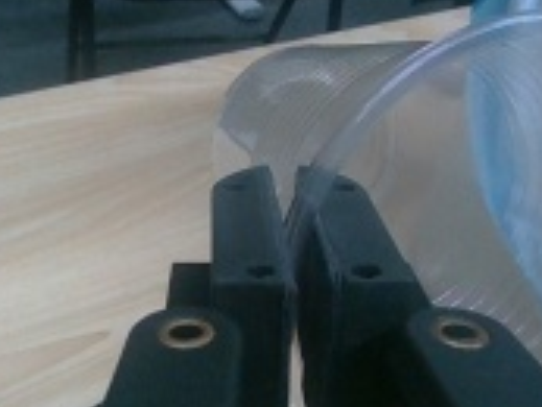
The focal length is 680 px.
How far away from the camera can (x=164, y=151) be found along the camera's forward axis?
1.337 feet

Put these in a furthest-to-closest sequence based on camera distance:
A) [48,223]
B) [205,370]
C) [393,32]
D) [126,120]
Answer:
[393,32], [126,120], [48,223], [205,370]

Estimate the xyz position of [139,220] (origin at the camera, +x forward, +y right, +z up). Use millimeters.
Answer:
(362, -71, -9)

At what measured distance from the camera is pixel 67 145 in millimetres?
397

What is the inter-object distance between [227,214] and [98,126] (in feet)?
1.105

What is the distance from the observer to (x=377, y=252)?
0.290ft

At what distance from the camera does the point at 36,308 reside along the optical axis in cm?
31.0

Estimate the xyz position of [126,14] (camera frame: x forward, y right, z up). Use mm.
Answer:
(1630, -353, 461)

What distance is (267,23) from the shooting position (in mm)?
1698

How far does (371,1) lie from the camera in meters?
1.968

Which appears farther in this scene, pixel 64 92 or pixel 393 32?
pixel 393 32

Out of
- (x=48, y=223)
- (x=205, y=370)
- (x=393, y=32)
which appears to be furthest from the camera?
(x=393, y=32)

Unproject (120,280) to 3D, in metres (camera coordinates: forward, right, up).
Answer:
(0.331, -0.075, -0.038)

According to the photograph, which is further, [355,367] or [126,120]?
[126,120]

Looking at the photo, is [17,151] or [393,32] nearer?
[17,151]

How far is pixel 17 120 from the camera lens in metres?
0.407

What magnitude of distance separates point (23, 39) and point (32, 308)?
143.6 cm

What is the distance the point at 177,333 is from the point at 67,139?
35.0cm

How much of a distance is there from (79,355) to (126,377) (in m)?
0.247

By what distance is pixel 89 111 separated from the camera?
16.74 inches

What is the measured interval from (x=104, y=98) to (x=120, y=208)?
103 mm

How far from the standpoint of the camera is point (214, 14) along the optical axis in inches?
66.77
